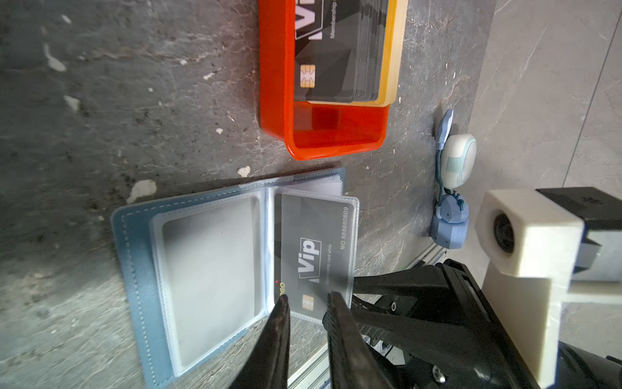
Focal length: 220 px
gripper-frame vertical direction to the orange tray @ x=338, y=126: Up.
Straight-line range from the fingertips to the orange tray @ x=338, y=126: 136mm.
